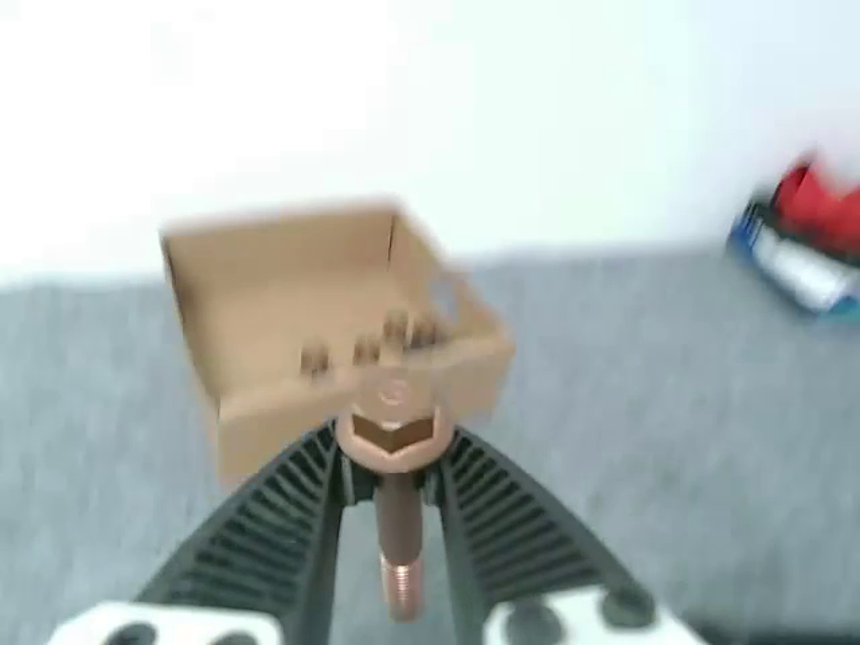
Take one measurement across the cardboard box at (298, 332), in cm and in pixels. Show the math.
Real size ≈ 20.6 cm
Edge pixels: (192, 360), (469, 289)
Size in pixels = √((469 - 192)² + (360 - 289)²) = 286 px
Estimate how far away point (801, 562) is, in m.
0.38
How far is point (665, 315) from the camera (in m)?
0.57
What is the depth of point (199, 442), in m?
0.38
